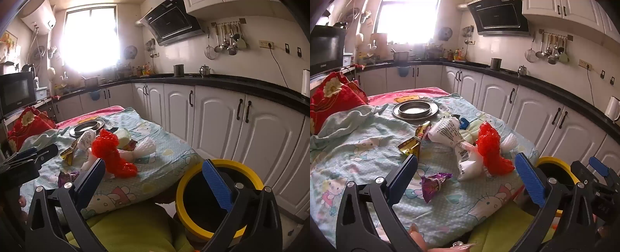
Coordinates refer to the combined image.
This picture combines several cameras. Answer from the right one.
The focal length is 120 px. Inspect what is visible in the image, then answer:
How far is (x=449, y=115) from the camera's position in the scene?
1.579 ft

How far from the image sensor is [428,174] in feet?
0.775

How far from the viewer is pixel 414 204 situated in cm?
16.5

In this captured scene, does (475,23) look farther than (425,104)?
Yes

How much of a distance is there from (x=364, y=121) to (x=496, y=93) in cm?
98.6

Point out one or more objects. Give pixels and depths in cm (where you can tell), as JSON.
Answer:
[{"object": "white bag", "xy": [449, 133], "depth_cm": 26.3}, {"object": "red bag", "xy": [491, 151], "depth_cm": 23.6}, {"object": "metal plate", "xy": [415, 110]}, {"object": "gold wrapper", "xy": [412, 144], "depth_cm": 27.0}, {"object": "purple wrapper", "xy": [434, 184], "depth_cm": 19.3}, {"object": "bed", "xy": [368, 147], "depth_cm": 24.9}]

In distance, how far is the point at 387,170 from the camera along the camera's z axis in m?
0.213

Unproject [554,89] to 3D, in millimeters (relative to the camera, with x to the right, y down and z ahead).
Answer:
(951, -368, 968)

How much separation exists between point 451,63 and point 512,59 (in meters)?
0.808

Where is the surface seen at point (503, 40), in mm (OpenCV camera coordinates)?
(538, -1160, 1309)

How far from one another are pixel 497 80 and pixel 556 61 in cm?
77.5

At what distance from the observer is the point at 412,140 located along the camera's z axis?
27.9 centimetres

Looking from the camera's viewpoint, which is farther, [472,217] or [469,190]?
[469,190]

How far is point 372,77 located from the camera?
106.7cm

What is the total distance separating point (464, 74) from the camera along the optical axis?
1294 mm

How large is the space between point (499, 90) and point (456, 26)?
75.17 inches

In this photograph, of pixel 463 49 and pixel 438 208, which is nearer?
pixel 438 208

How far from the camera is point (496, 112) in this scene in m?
1.064
